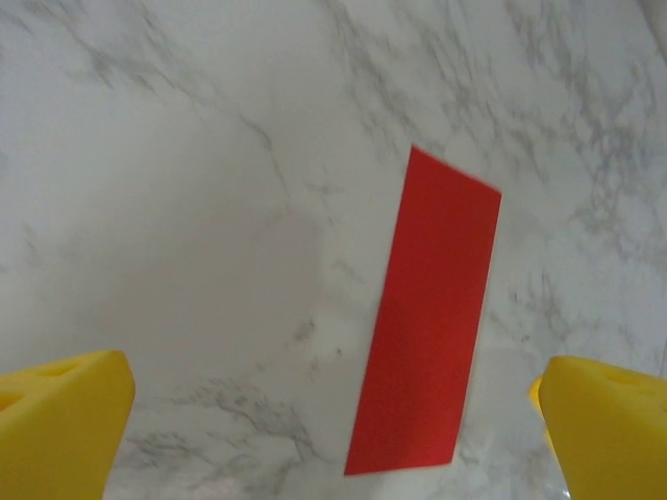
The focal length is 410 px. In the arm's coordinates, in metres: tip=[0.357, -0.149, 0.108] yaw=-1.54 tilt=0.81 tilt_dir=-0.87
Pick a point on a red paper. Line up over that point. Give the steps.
Red paper: at (418, 370)
Spot straight below the gripper: (191, 308)
Gap right in the picture: about 0.144 m
Gap up in the picture: about -0.055 m
Picture right, in the arm's axes = (cos(yaw), sin(yaw)) = (cos(-1.54), sin(-1.54)) = (0.031, -1.000)
Picture up, in the arm's axes = (-sin(yaw), cos(yaw)) = (1.000, 0.031)
Move = gap right * picture right + gap up * picture up = 0.144 * (0.031, -1.000) + (-0.055) * (1.000, 0.031) = (-0.051, -0.146) m
Target = tip + move = (0.357, -0.149) + (-0.051, -0.146) = (0.306, -0.295) m
Distance to move = sqrt((-0.051)^2 + (-0.146)^2) = 0.155 m
Already lined up (within 0.02 m)? 0.155 >= 0.02, so no
